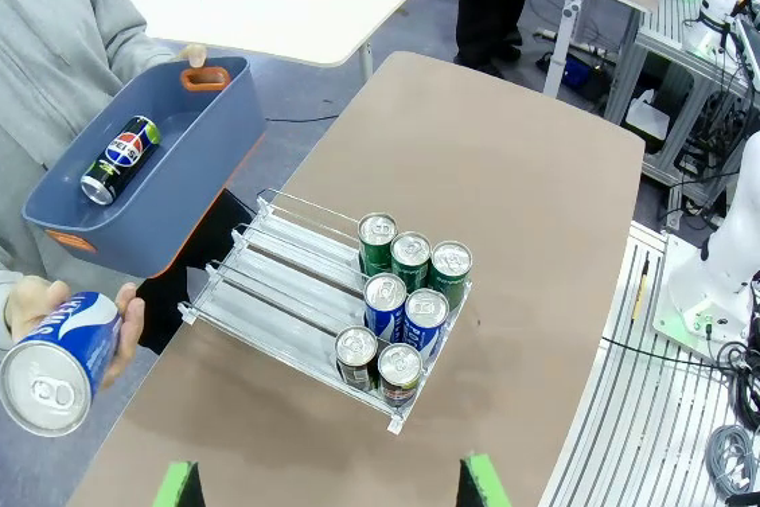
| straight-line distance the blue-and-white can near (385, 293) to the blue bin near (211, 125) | 11 in |
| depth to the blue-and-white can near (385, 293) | 23 in |
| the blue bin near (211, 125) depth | 20 in |
